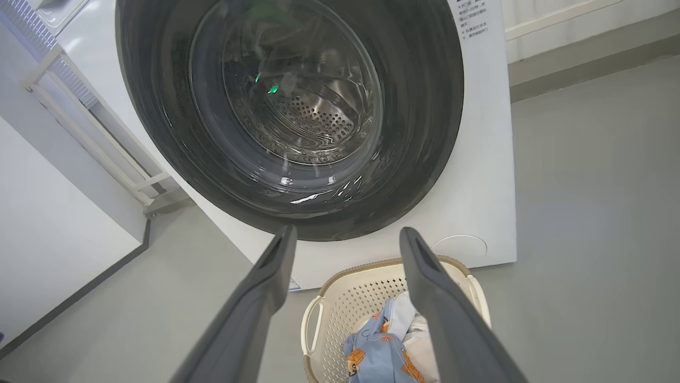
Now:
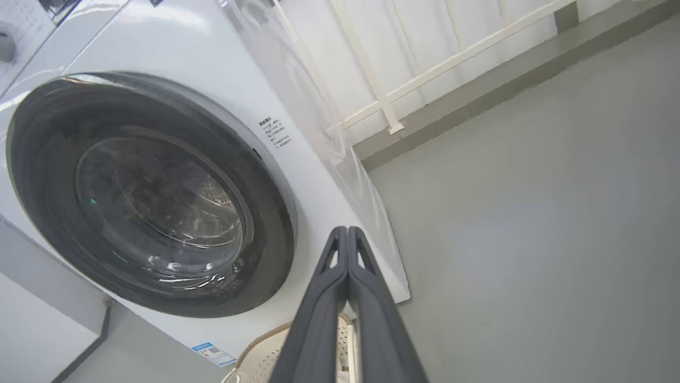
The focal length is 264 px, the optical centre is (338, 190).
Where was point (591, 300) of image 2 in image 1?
out of view
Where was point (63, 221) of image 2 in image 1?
[163, 98]
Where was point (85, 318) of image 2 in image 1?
[129, 226]
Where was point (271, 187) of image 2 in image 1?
[448, 88]
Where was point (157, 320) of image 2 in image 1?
[233, 233]
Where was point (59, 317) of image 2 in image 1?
[104, 220]
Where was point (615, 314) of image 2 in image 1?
out of view
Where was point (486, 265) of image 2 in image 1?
[615, 239]
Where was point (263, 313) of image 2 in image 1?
[351, 245]
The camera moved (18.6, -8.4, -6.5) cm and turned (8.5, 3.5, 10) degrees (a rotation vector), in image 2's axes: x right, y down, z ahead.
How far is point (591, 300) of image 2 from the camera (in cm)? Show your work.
Same point in image 1: out of view, so can't triangulate
Depth ≈ 40.4 cm
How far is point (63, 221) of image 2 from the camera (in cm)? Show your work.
Same point in image 1: (163, 98)
Lens distortion: too large to triangulate
Depth ≈ 44.4 cm
